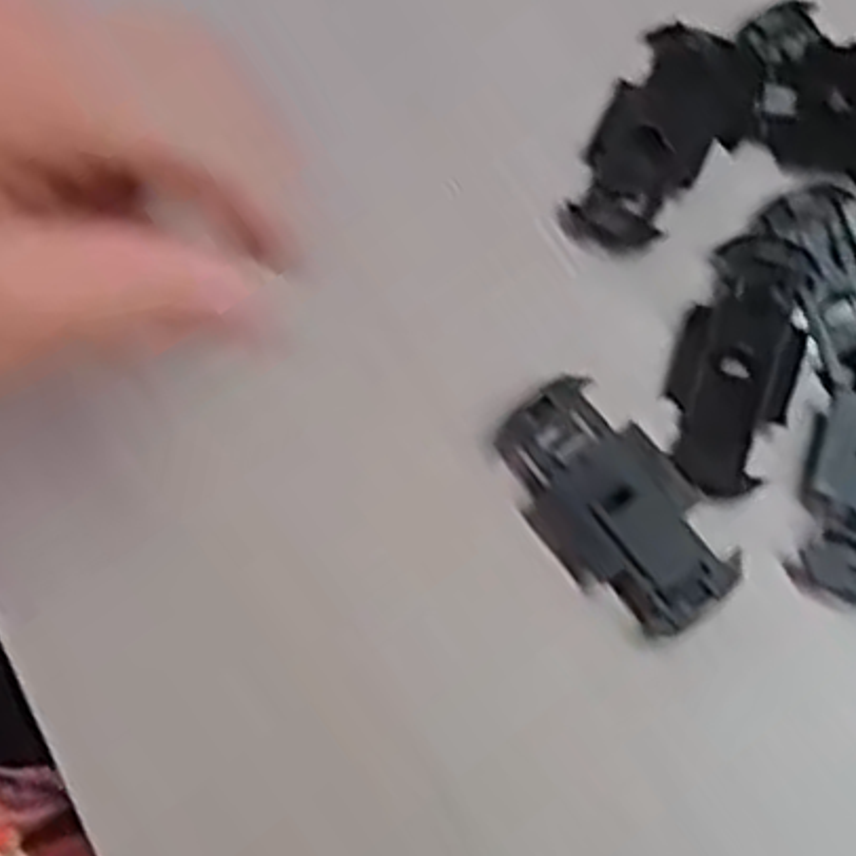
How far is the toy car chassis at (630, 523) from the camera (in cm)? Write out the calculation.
Edge pixels: (522, 398), (704, 617)
Real size ≈ 6.6 cm
Size in pixels = √((704 - 522)² + (617 - 398)²) = 285 px
Focal length ≈ 1370 px
Depth = focal length × real size / size in pixels = 1370 × 6.6 / 285 = 31.7 cm
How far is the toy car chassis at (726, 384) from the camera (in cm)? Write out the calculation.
Edge pixels: (772, 239), (697, 492)
Real size ≈ 6.4 cm
Size in pixels = √((772 - 697)² + (492 - 239)²) = 264 px
Depth = focal length × real size / size in pixels = 1370 × 6.4 / 264 = 33.2 cm
